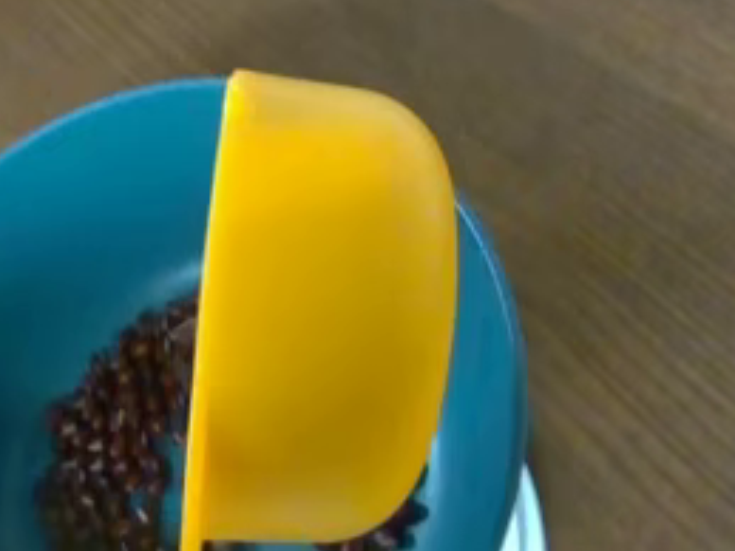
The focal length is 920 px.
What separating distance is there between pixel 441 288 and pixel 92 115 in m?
0.151

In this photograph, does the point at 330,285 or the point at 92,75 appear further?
the point at 92,75

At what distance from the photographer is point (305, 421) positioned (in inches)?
3.98

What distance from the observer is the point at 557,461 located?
0.274 meters

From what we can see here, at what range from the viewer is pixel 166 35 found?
377mm

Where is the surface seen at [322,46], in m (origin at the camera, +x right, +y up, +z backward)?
(-0.019, 0.087, -0.357)

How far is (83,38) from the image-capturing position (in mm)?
387

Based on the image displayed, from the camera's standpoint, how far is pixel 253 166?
0.103 m

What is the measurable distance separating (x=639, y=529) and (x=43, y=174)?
187 millimetres

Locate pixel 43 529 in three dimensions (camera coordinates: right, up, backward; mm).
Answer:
(-91, -72, -247)

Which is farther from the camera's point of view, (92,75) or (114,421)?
(92,75)

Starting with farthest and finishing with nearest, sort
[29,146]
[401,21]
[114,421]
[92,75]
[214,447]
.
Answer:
1. [92,75]
2. [401,21]
3. [114,421]
4. [29,146]
5. [214,447]

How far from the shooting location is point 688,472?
10.51 inches

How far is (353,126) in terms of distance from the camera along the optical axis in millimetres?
110

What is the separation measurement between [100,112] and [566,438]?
0.524 feet

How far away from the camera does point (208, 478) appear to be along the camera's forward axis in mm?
100

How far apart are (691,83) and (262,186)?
0.814 feet

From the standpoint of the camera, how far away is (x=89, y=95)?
0.373 meters

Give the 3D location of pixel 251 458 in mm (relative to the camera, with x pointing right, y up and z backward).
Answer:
(-13, -20, -100)

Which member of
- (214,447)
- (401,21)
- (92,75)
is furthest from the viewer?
(92,75)

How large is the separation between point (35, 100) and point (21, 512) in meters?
0.199

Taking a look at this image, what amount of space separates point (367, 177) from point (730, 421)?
198 millimetres

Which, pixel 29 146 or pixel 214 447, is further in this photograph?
pixel 29 146
